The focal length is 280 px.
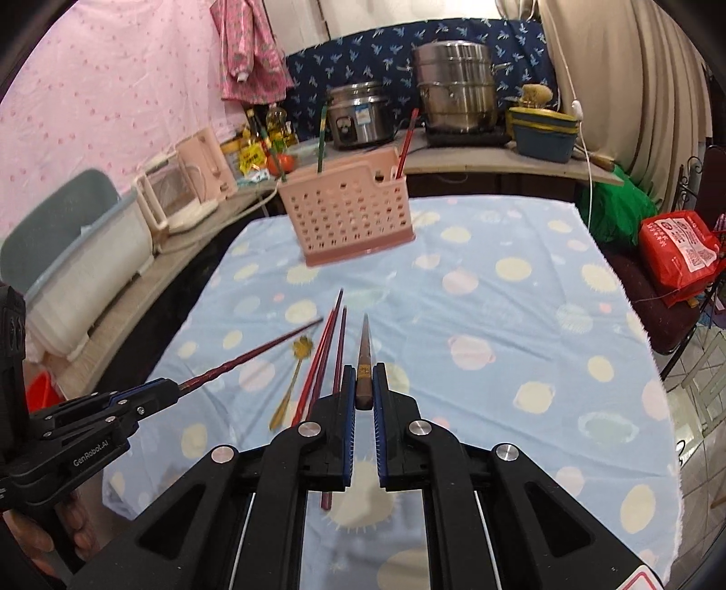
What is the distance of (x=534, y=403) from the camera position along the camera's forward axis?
0.212 metres

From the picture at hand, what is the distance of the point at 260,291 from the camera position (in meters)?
0.439

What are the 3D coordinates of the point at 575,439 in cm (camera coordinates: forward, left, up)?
(17.3, -18.3, -11.7)

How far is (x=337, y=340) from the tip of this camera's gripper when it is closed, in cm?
20.0

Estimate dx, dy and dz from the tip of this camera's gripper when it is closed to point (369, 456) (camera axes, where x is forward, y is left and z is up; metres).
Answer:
(0.088, -0.002, -0.094)

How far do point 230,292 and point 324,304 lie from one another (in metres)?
0.202

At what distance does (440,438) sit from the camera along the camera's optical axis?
0.221 feet

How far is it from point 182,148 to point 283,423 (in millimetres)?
807

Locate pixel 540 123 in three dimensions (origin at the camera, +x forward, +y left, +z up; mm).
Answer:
(530, -473, 491)

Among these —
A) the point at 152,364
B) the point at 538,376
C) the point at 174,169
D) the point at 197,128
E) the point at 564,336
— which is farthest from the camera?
the point at 197,128

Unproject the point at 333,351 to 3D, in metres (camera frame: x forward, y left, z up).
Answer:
(0.315, 0.036, -0.052)

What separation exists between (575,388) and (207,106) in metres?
1.456

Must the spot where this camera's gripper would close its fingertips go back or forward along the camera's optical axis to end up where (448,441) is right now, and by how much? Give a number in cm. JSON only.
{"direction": "back", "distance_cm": 6.3}

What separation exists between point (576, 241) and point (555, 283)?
140 mm

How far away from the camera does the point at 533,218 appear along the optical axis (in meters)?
0.434

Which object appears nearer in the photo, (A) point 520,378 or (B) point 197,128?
(A) point 520,378

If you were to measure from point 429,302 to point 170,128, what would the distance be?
1.096 metres

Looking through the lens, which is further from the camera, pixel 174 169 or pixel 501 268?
pixel 174 169

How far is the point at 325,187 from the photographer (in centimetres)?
37.3

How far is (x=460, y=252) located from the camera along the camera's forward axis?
1.308 ft

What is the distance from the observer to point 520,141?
0.629 metres

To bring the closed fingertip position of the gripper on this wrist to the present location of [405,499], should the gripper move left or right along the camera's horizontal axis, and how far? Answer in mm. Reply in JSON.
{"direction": "right", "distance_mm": 31}

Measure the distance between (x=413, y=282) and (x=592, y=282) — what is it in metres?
0.260

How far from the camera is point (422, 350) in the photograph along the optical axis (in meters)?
0.288

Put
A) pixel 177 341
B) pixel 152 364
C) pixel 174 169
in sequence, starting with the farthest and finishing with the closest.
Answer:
pixel 174 169 → pixel 152 364 → pixel 177 341

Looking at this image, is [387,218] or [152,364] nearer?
[387,218]

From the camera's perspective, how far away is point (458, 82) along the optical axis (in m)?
0.615
